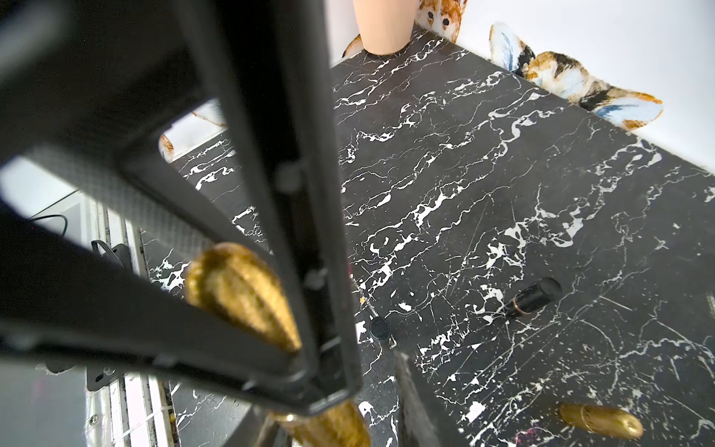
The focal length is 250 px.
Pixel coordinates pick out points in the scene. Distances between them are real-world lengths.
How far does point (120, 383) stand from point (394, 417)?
346 millimetres

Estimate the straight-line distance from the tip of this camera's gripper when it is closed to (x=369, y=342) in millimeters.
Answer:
214

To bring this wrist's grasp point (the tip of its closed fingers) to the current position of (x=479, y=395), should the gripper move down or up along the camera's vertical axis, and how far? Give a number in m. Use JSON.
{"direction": "down", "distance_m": 0.109}

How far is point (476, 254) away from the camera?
32.0 centimetres

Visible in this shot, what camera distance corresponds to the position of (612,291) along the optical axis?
10.91 inches

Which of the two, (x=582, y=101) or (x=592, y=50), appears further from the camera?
(x=582, y=101)

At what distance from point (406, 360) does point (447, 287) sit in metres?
0.24

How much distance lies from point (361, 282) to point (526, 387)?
196 mm

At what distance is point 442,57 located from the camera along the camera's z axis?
52.0 centimetres

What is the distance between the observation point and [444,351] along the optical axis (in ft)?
0.91

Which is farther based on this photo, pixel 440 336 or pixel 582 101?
pixel 582 101

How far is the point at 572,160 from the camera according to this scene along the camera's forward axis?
36.0cm

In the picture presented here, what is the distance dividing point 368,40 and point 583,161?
446mm

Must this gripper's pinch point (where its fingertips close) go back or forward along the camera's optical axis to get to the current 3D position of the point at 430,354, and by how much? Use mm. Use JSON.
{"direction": "forward", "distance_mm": 182}

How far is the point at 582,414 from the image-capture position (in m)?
0.21

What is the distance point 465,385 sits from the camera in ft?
0.85

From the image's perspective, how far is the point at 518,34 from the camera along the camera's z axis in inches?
17.86

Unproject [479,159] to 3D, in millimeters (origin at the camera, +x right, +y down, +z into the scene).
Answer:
(206, -96, 388)

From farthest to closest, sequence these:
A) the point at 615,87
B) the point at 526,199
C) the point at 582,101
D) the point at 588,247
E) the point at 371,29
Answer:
the point at 371,29
the point at 582,101
the point at 615,87
the point at 526,199
the point at 588,247

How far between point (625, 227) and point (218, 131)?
0.73 m

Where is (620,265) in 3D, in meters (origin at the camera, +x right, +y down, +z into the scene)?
(0.315, 0.042, 0.287)

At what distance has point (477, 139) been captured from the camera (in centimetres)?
40.6

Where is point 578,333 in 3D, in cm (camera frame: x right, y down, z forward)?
(24.5, 10.6, 26.4)

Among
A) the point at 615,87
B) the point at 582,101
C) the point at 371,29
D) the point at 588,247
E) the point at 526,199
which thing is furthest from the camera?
the point at 371,29

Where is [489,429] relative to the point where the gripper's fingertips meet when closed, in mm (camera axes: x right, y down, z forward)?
(137, 132, 145)

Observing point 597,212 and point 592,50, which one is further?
point 592,50

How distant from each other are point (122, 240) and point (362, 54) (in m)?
0.59
